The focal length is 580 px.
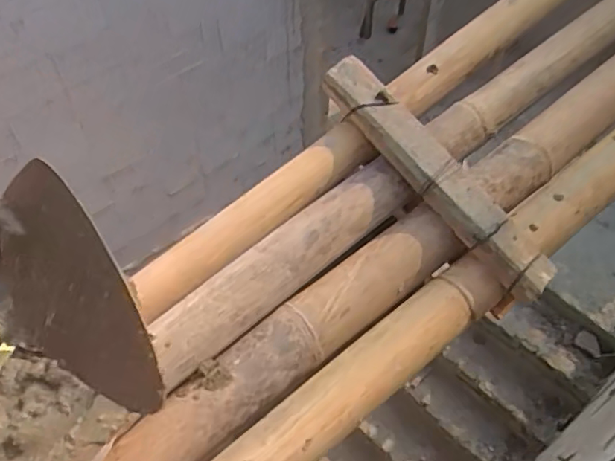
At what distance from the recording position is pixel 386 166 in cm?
78.8

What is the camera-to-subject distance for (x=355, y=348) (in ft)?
2.304

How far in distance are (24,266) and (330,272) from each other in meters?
0.488

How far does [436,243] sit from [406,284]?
6.9 centimetres

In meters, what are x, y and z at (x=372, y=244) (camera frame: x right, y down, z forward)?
(0.085, 0.018, 0.757)

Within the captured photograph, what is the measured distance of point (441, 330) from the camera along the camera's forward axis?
2.303 ft

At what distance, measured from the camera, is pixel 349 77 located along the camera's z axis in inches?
31.40

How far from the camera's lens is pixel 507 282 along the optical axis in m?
0.732

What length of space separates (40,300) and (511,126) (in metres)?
0.757

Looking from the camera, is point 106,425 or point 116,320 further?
point 106,425

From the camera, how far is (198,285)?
70.2cm

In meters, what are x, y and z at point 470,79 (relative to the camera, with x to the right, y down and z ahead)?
(0.251, -0.231, 0.887)

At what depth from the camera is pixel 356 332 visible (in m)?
0.717

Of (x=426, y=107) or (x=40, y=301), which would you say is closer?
(x=40, y=301)

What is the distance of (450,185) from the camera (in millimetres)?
748

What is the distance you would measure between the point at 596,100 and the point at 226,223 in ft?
1.920

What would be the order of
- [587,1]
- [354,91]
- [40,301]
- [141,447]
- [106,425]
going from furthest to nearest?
[587,1], [354,91], [141,447], [106,425], [40,301]

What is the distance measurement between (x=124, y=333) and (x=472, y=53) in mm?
792

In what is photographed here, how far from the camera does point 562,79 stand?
92.2 centimetres

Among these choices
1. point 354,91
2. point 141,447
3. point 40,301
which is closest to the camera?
point 40,301

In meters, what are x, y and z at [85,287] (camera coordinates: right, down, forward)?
(-0.095, 0.024, 0.247)

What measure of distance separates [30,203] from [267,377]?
44.9 centimetres

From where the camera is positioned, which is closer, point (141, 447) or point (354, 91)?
point (141, 447)
